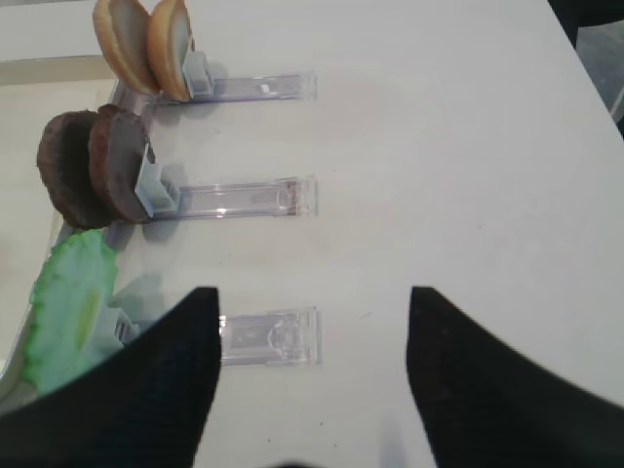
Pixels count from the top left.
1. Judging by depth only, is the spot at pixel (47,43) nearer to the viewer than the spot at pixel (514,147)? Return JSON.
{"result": false}
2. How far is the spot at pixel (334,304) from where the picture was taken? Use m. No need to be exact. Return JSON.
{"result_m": 0.35}
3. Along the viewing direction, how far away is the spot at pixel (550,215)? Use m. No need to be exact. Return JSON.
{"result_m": 0.39}
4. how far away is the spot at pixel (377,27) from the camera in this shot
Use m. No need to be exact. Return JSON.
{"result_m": 0.54}
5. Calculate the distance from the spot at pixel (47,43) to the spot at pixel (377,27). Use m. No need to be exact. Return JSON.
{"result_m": 0.38}
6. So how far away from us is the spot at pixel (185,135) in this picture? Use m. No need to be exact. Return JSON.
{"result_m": 0.45}
